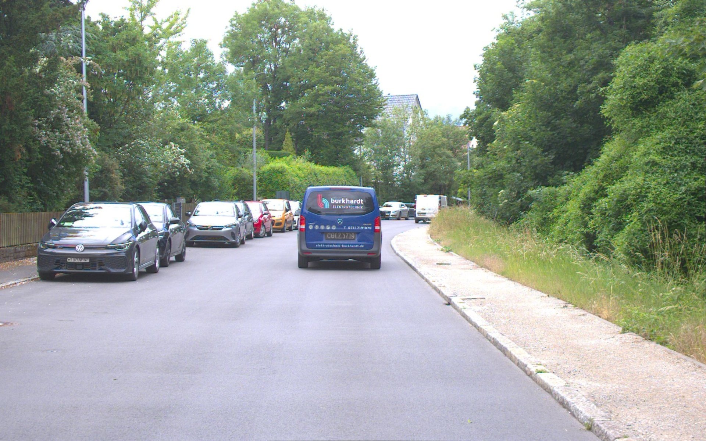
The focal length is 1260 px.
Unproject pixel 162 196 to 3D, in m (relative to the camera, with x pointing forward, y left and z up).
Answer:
(46.35, 6.92, 0.71)

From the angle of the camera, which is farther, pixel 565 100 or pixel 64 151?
pixel 565 100

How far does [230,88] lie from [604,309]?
48263 mm

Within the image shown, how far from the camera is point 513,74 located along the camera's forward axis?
155 feet

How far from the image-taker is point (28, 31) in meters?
26.8

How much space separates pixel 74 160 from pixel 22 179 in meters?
4.79

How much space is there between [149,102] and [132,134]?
2.44 m

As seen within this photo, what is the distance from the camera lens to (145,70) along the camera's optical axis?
42.5 metres

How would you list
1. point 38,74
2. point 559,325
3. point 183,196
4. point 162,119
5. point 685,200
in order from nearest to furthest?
point 559,325
point 685,200
point 38,74
point 162,119
point 183,196

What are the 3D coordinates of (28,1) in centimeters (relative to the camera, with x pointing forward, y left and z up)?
(2606, 666, 441)

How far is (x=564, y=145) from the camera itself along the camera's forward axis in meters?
39.4

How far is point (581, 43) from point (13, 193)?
1855 cm

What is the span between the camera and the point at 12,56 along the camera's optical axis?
26.1 meters

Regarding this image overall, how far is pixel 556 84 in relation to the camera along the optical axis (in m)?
39.6

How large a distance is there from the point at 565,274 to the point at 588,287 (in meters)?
3.61

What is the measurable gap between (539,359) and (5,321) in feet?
23.3

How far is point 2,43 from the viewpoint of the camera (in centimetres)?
2650

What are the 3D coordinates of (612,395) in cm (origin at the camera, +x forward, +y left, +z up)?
(972, -202, -137)

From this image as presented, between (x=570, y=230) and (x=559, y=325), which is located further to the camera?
(x=570, y=230)

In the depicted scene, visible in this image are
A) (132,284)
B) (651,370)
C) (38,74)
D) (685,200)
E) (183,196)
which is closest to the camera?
(651,370)

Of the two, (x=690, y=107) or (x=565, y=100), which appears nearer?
(x=690, y=107)

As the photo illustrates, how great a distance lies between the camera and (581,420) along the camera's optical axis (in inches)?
352

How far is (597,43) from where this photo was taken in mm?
40250
